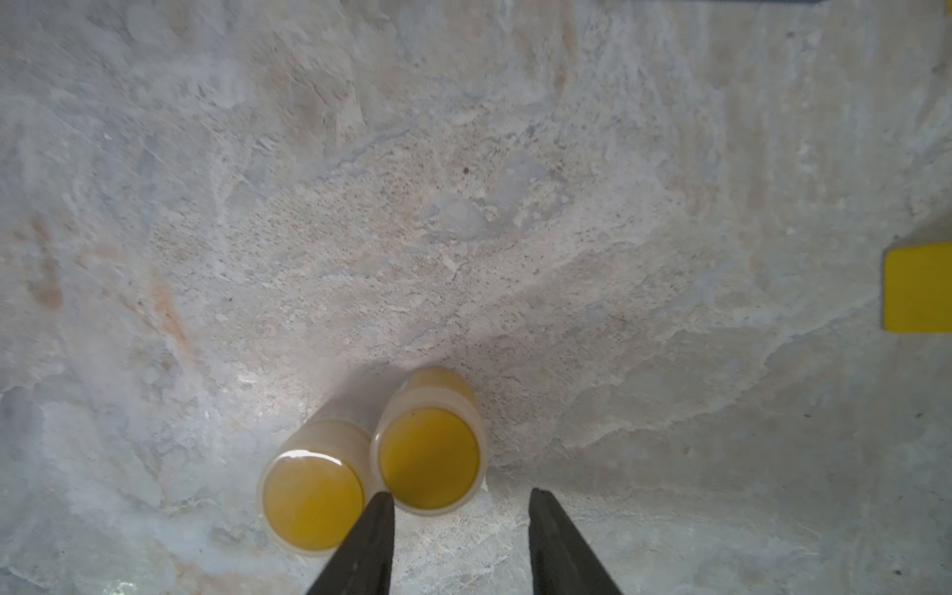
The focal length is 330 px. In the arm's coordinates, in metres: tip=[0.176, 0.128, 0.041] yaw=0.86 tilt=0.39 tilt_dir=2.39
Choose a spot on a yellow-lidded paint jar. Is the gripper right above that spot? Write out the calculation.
Yellow-lidded paint jar: at (428, 449)
Spot straight below the gripper: (464, 494)
Gap right in the image ≈ -0.011 m
Gap up in the image ≈ 0.013 m
Image right, in the arm's axes = (cos(yaw), sin(yaw)) = (cos(0.86), sin(0.86)) = (0.652, 0.758)
Image up, in the arm's axes = (-sin(yaw), cos(yaw)) = (-0.758, 0.652)
Move = gap right × image right + gap up × image up = -0.011 × (0.652, 0.758) + 0.013 × (-0.758, 0.652) = (-0.017, 0.000) m
New position = tip + move = (0.176, 0.128) + (-0.017, 0.000) = (0.159, 0.128) m
Length of the move = √((-0.017)² + 0.000²) = 0.017 m
Lined up (within 0.02 m)? 0.017 < 0.02, so yes
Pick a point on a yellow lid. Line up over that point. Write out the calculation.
Yellow lid: at (312, 494)
Spot straight below the gripper: (464, 494)
Gap right in the image ≈ -0.044 m
Gap up in the image ≈ 0.000 m
Image right, in the arm's axes = (cos(yaw), sin(yaw)) = (cos(0.86), sin(0.86)) = (0.652, 0.758)
Image up, in the arm's axes = (-sin(yaw), cos(yaw)) = (-0.758, 0.652)
Move = gap right × image right + gap up × image up = -0.044 × (0.652, 0.758) + 0.000 × (-0.758, 0.652) = (-0.029, -0.033) m
New position = tip + move = (0.176, 0.128) + (-0.029, -0.033) = (0.147, 0.095) m
Length of the move = √((-0.029)² + (-0.033)²) = 0.044 m
Lined up before the move (within 0.02 m)? 0.044 ≥ 0.02, so no
